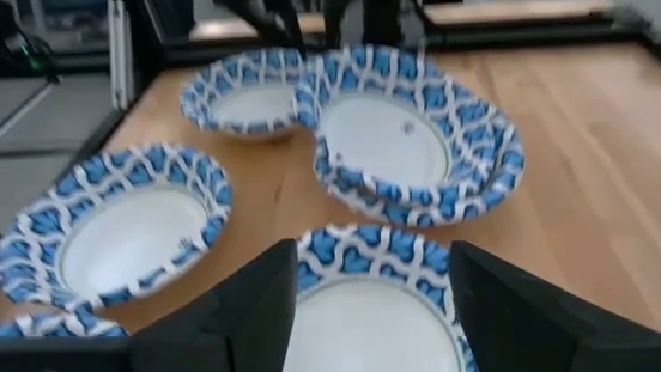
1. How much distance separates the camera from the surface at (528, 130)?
Around 43.2 cm.
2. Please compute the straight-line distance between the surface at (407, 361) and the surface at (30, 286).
Around 27.9 cm.
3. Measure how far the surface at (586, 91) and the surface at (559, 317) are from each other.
Around 52.5 cm.
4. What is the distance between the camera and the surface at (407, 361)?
Around 25.3 cm.
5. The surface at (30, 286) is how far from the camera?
Around 28.8 cm.
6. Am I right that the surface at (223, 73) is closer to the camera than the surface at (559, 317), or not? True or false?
False.
